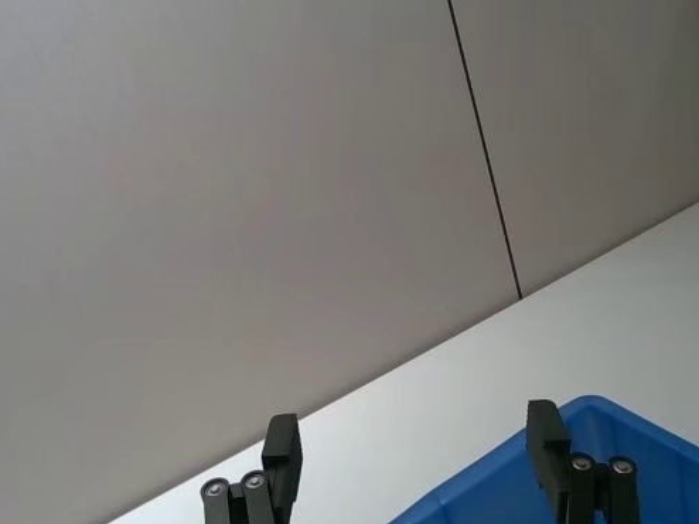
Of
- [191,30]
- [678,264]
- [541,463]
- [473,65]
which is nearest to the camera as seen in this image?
[541,463]

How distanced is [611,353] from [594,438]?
175 mm

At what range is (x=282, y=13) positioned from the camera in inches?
18.93

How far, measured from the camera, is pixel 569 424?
34.0cm

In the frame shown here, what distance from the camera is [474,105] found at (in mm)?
573

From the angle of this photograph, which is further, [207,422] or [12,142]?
[207,422]

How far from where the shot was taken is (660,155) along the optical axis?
69.0cm

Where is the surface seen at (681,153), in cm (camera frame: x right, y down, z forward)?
(44.0, -14.3, 70.5)

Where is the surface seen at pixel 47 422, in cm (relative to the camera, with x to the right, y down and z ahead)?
(-24.3, 12.9, 46.8)

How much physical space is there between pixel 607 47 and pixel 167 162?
506 mm

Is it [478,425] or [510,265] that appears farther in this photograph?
[510,265]

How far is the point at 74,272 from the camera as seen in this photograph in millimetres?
455

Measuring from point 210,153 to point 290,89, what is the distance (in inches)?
3.60

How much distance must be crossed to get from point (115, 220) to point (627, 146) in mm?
582

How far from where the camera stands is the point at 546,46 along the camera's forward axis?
59.2 centimetres

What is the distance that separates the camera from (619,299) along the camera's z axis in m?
0.576

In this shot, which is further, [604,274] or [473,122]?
[604,274]

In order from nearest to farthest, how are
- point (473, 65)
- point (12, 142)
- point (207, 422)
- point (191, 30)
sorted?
point (12, 142)
point (191, 30)
point (207, 422)
point (473, 65)

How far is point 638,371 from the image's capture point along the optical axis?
46.4cm

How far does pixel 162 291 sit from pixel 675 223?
0.630 meters

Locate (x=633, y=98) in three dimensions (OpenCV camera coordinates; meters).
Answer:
(0.348, -0.200, 0.653)

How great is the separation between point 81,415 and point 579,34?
629mm

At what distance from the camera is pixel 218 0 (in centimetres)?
46.0
